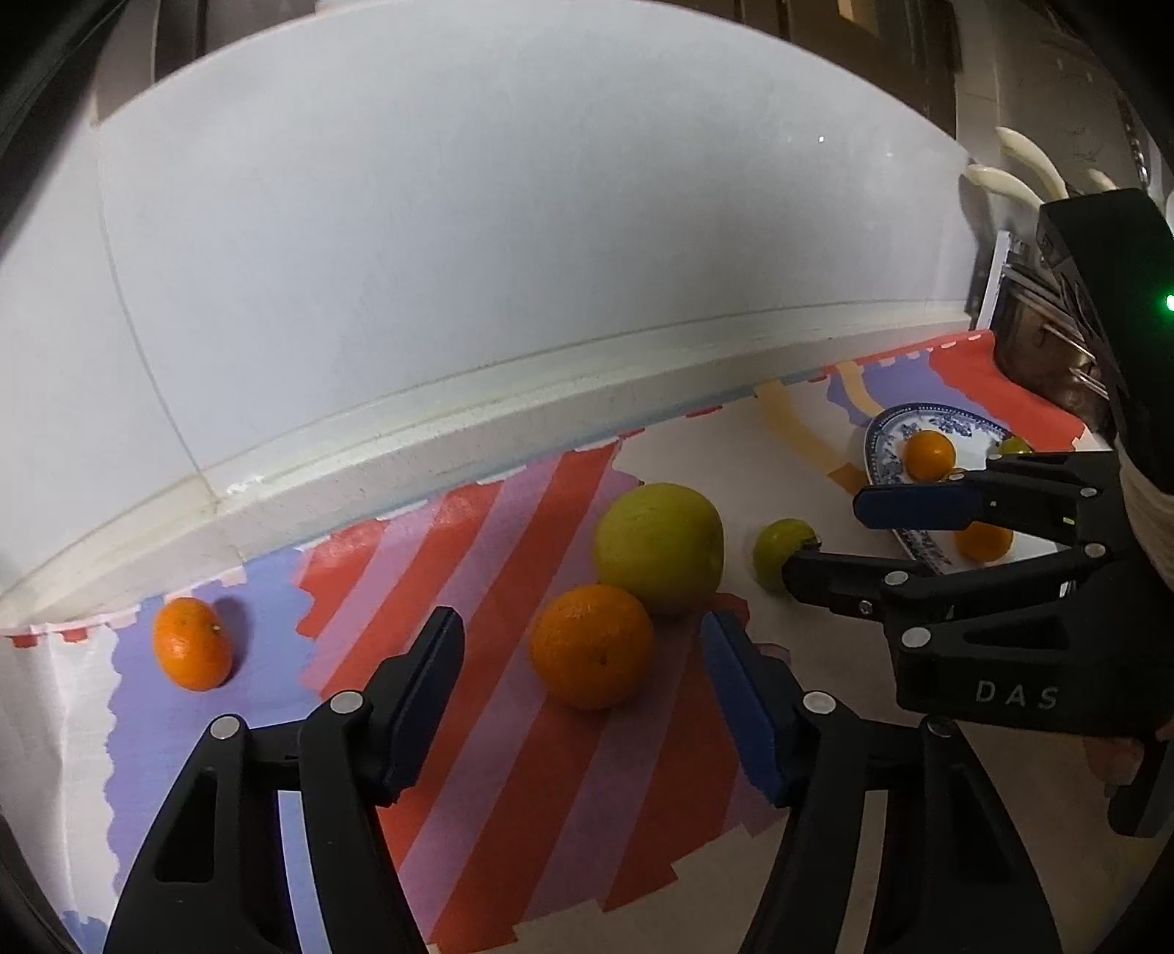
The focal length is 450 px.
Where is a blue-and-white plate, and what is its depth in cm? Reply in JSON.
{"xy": [882, 468], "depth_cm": 20.8}
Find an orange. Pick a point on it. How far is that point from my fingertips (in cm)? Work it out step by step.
Where the fingertips would meet: pixel (581, 616), depth ≈ 13.1 cm
Orange: pixel (593, 643), depth ≈ 12.7 cm
Forward = object depth - fingertip depth = 12.7 - 13.1 = -0.4 cm
Right of the fingertips ≈ 0.3 cm
Down from the fingertips ≈ 0.7 cm
Straight-line distance = √(forward² + right² + down²) = √((-0.4)² + 0.3² + 0.7²) = 0.9 cm
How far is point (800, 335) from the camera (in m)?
0.264
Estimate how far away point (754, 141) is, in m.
0.173
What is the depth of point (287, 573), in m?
0.186
